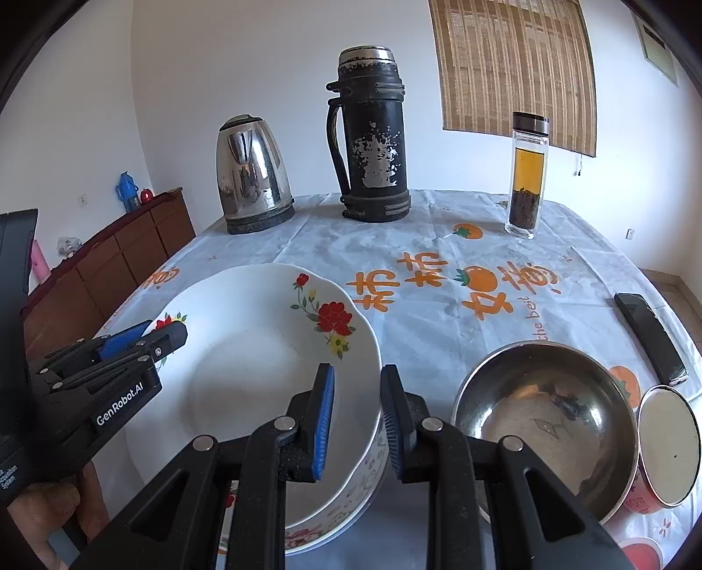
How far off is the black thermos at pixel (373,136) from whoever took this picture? Its depth is about 38.2 centimetres.
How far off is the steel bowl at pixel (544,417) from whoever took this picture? Its depth is about 12.7 centimetres.
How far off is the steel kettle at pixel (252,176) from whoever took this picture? Its depth is about 46.8 centimetres.
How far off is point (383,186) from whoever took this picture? Its depth is about 43.5 centimetres.
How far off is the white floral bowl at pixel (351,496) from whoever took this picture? Its depth is about 10.1 centimetres.
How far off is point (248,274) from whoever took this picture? Its depth is about 18.0 centimetres.
